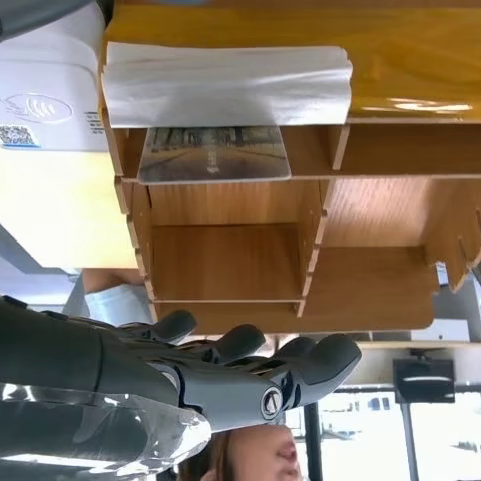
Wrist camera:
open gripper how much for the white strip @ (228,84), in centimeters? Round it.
The real width of the white strip @ (228,84) is roughly 3 centimeters.

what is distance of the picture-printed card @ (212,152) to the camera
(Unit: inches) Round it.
Along the camera's viewing axis, the picture-printed card @ (212,152) is 6 inches out.

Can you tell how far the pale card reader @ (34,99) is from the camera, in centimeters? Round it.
The pale card reader @ (34,99) is at a depth of 22 centimeters.

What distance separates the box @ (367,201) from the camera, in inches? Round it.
Relative to the camera, the box @ (367,201) sits at a depth of 11 inches.

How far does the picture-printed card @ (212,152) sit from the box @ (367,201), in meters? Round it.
Going straight from the box @ (367,201) to the picture-printed card @ (212,152) covers 0.15 meters.

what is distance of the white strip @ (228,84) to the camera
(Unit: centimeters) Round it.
From the viewpoint of this photo, the white strip @ (228,84) is 16 centimeters away.

